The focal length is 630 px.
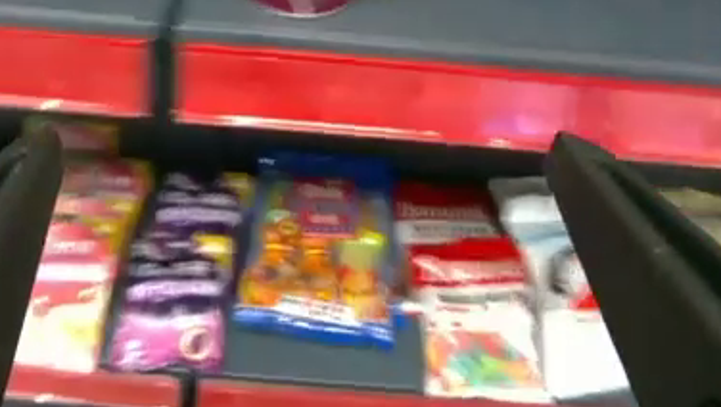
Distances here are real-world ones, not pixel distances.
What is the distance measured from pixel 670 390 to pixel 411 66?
0.781 feet

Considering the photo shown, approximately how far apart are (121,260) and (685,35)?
1.815ft

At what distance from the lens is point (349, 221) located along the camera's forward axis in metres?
0.727

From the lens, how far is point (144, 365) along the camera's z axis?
61.0 cm

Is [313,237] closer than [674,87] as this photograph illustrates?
No

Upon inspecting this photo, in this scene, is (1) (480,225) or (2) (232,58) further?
(1) (480,225)

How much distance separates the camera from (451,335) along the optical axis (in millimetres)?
679

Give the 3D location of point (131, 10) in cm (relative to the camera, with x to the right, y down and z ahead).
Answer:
(-11.8, -9.9, 30.7)

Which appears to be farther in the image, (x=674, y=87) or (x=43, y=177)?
(x=674, y=87)

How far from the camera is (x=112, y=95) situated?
12.18 inches

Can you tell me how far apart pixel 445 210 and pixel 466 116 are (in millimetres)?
454

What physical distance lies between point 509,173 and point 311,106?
1.853 ft

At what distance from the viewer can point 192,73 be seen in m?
0.305

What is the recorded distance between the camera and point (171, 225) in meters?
0.694

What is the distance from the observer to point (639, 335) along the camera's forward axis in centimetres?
10.4

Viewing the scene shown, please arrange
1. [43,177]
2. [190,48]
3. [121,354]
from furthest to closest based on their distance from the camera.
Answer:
[121,354] → [190,48] → [43,177]

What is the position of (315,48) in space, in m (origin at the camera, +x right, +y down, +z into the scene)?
(-0.023, -0.077, 0.311)

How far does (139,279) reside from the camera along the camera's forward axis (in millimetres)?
663

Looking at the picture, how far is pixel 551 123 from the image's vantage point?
33.6 centimetres

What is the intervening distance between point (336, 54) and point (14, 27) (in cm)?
16.3

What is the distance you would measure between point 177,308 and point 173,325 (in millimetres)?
19

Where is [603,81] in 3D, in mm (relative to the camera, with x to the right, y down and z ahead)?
(118, -61, 331)

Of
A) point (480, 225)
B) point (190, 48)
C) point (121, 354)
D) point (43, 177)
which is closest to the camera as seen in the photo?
point (43, 177)
